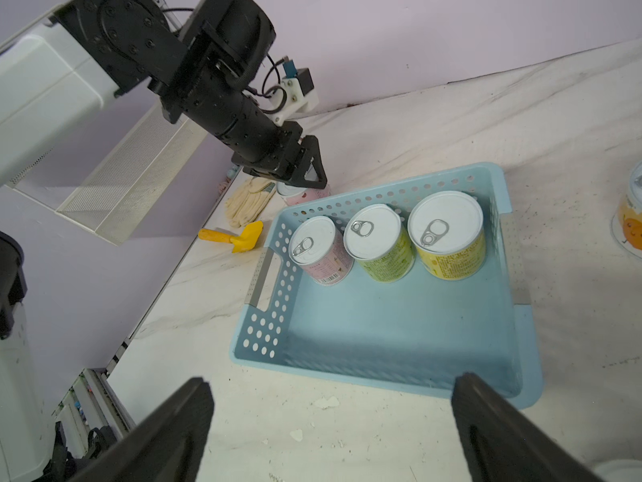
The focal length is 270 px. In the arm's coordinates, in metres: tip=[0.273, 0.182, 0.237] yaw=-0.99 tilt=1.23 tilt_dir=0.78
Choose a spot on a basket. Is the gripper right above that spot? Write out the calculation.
Basket: at (385, 317)
Going straight down, the gripper lands at: (448, 450)
Error right in the picture ≈ -0.041 m
Error up in the picture ≈ 0.122 m
Picture right, in the arm's axes = (cos(yaw), sin(yaw)) = (cos(-0.99), sin(-0.99)) = (0.549, -0.836)
Picture up, in the arm's axes = (-sin(yaw), cos(yaw)) = (0.836, 0.549)
Move = error right * picture right + error up * picture up = -0.041 * (0.549, -0.836) + 0.122 * (0.836, 0.549) = (0.079, 0.101) m
New position = tip + move = (0.273, 0.182) + (0.079, 0.101) = (0.352, 0.283) m
Distance to move = sqrt(0.079^2 + 0.101^2) = 0.128 m
Lined up (within 0.02 m)? 0.128 >= 0.02, so no
